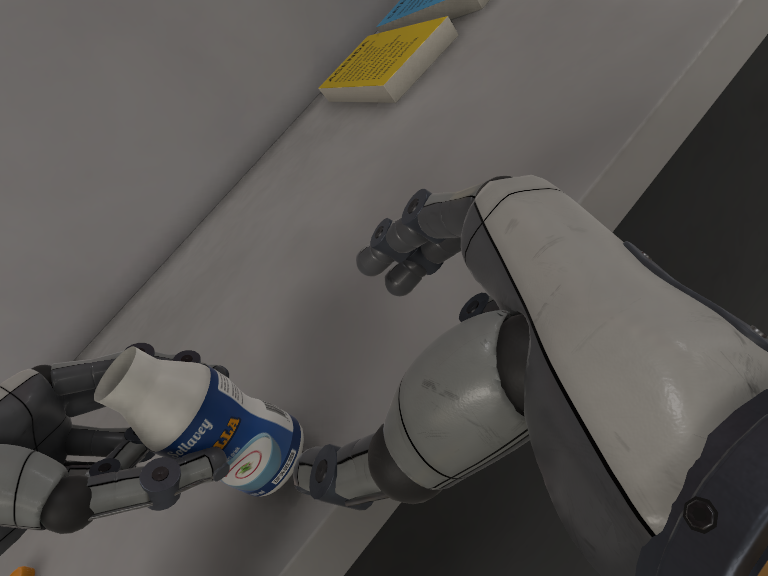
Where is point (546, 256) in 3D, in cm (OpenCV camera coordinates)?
(3.4, -0.7, 10.1)

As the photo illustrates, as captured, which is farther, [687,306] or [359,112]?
[359,112]

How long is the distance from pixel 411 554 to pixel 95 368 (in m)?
0.253

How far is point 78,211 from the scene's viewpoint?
664 millimetres

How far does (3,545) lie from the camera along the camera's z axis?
0.737 ft

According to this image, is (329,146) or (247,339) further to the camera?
(329,146)

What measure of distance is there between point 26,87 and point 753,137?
2.624ft

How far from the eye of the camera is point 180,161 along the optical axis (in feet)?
2.324

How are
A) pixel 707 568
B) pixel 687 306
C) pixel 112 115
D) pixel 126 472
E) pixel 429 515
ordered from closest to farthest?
1. pixel 707 568
2. pixel 687 306
3. pixel 126 472
4. pixel 429 515
5. pixel 112 115

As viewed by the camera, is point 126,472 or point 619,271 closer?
point 619,271

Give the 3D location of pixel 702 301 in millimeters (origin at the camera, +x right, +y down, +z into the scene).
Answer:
(56, 2, 84)

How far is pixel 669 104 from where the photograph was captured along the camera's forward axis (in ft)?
0.944

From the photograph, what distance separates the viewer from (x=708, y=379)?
0.069 metres

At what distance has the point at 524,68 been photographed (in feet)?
1.343

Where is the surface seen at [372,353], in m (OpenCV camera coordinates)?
(-0.007, 0.042, 0.305)

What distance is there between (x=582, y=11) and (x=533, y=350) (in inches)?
16.78

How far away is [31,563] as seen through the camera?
1.357 ft

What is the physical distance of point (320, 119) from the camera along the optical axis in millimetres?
691

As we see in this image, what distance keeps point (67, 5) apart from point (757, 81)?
0.752 metres

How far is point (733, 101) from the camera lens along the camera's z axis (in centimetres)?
38.9

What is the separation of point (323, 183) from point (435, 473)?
45.8 centimetres

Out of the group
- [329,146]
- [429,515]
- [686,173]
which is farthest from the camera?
[329,146]

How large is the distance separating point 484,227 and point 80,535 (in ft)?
1.445
